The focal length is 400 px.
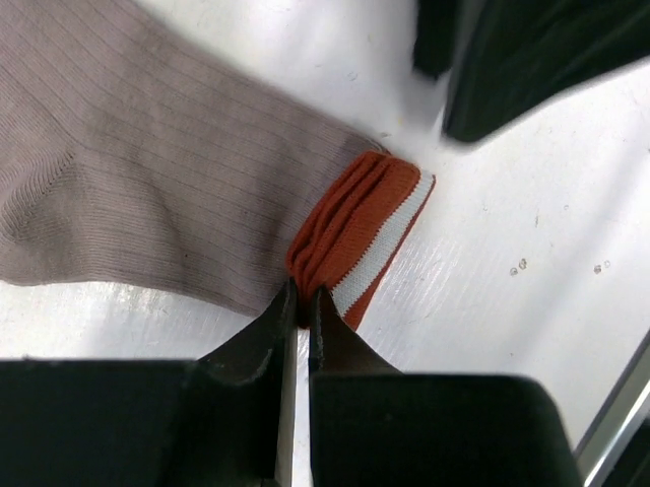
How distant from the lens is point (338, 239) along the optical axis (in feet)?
0.455

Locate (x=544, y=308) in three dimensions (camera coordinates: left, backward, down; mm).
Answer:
(-102, -181, 29)

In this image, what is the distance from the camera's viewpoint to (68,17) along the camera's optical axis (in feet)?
0.399

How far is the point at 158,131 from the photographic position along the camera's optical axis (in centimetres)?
13.3

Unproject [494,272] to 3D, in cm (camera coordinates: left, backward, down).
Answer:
(-7.4, -17.2, 1.1)

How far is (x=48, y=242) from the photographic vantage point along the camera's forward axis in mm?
137

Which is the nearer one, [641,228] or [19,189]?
[19,189]

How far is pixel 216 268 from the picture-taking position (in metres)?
0.147

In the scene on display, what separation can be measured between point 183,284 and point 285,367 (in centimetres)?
8.5

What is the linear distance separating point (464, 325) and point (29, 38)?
7.50 inches

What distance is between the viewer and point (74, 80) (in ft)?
0.409

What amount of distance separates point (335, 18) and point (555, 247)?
132 mm

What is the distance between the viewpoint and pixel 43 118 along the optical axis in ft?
0.416

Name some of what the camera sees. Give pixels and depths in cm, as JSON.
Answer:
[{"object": "sock", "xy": [152, 172], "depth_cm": 13.7}]

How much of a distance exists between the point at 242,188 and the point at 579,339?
0.562 feet

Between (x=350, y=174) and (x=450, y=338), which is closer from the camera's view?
(x=350, y=174)

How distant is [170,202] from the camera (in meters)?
0.141

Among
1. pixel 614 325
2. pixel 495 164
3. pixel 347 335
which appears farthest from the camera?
pixel 614 325
